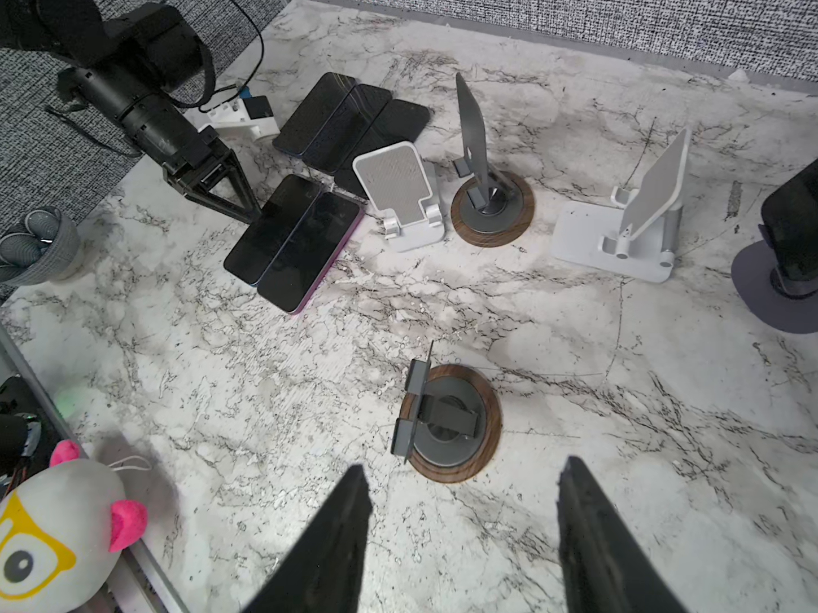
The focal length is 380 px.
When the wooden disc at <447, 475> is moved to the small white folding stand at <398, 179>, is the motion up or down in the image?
Up.
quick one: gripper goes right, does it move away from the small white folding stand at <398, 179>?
Yes.
